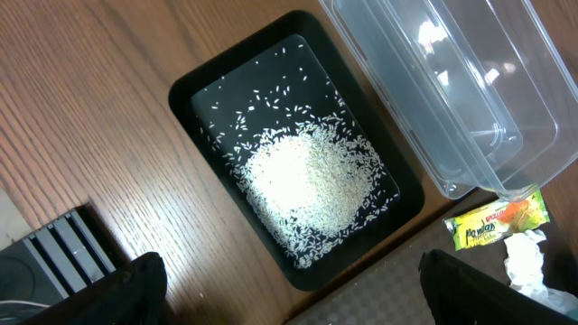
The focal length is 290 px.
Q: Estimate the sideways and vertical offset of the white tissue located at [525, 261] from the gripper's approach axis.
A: 0.305 meters right, 0.209 meters down
